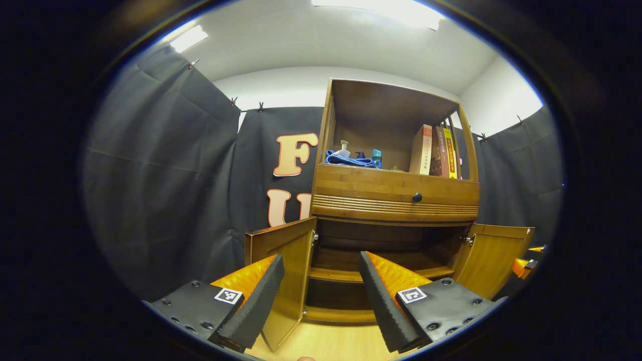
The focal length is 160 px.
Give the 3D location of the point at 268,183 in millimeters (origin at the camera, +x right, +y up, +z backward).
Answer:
(-353, -15, -1026)

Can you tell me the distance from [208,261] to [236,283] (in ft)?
3.436

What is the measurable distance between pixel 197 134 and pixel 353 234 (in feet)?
3.454

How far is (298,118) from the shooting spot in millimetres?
1103

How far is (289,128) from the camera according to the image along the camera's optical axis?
1.091 m

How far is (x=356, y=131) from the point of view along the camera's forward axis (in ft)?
2.691

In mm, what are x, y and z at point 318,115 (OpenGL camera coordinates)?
(-21, 555, -1093)

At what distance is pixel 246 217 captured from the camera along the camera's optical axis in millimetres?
1007

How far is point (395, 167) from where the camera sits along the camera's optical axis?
2.450ft

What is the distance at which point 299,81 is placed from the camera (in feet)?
4.690

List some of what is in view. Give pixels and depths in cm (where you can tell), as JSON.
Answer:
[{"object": "pale wood floor", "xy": [321, 346]}, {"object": "blue cloth", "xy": [351, 161], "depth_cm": 52.5}, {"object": "wooden shoe cabinet", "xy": [396, 198], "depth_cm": 39.4}, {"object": "round knob", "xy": [417, 197], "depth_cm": 37.5}]

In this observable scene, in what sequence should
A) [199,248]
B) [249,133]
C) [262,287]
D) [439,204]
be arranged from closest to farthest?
[262,287]
[439,204]
[199,248]
[249,133]

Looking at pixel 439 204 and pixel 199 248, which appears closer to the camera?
pixel 439 204

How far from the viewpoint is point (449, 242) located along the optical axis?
46.0 cm

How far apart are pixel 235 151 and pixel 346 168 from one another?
38.11 inches

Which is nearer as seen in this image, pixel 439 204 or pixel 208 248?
pixel 439 204

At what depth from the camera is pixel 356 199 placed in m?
0.414

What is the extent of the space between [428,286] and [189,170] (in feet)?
3.191
